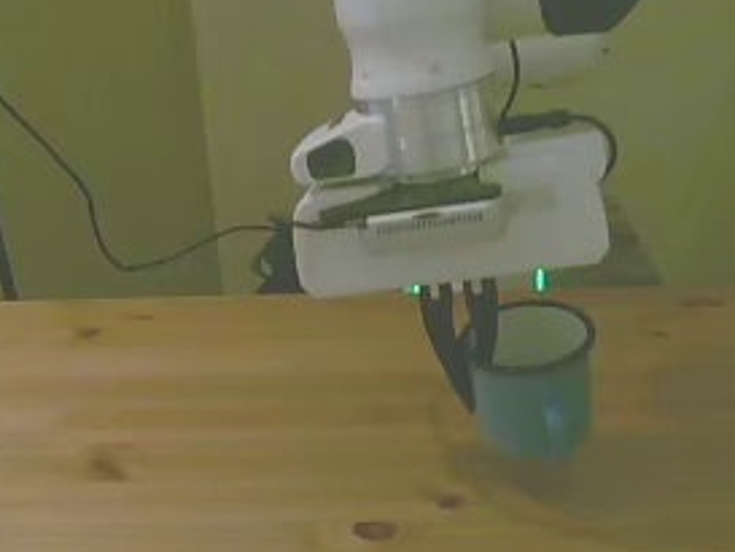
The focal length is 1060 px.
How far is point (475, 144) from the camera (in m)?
0.626
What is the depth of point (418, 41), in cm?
59.9
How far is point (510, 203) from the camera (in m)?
0.654
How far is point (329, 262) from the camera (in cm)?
69.0
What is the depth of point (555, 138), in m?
0.643
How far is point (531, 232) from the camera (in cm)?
65.6
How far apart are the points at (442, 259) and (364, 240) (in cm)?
5.1
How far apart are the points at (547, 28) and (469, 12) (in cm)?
8.3
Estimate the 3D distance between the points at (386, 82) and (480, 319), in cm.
17.0
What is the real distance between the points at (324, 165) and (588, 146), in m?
0.160
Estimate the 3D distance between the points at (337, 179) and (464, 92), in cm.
9.2
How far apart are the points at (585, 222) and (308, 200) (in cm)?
17.2
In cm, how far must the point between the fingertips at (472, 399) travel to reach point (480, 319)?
6.7
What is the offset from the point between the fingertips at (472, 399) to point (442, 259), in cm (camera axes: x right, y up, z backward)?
-2.7, 9.1, 5.9
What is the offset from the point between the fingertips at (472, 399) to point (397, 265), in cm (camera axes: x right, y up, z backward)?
-5.6, 8.8, 5.2
